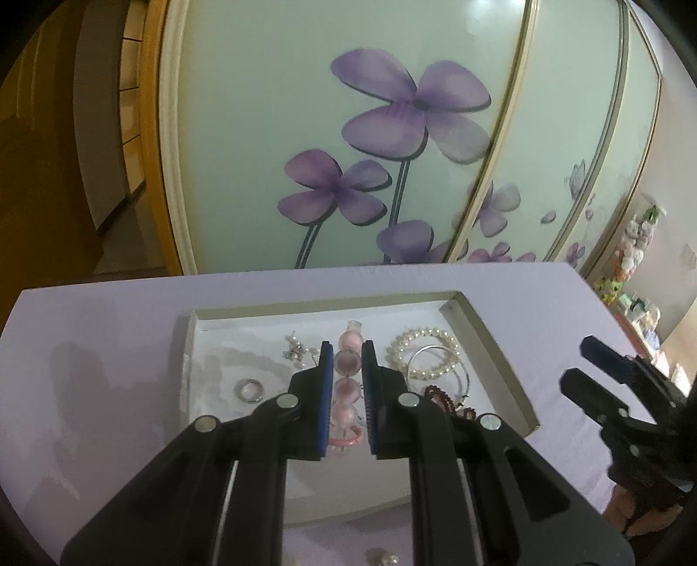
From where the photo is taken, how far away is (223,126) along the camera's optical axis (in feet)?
1.416

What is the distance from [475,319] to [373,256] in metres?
0.535

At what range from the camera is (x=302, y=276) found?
0.319m

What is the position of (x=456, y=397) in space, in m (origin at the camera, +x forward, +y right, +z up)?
(0.226, 0.104, -0.109)

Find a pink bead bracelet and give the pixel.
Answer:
(347,389)

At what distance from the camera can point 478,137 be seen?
0.585 meters

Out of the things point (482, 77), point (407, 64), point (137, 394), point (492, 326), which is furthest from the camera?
point (482, 77)

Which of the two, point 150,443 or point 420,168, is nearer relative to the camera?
point 150,443

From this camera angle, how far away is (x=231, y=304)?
0.268m

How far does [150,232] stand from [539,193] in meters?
2.370

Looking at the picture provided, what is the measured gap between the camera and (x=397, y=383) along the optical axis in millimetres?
89

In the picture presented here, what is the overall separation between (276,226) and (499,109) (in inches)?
27.08

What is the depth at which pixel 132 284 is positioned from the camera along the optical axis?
0.252m

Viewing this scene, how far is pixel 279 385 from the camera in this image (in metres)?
0.209

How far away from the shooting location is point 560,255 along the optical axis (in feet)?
3.757

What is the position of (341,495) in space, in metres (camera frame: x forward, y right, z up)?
(0.150, -0.005, -0.154)

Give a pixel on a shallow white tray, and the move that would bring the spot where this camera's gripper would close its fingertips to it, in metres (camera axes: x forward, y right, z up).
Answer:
(492,361), offset (0.121, 0.156, -0.049)

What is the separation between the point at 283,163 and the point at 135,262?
148.2cm

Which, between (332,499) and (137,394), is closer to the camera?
(332,499)
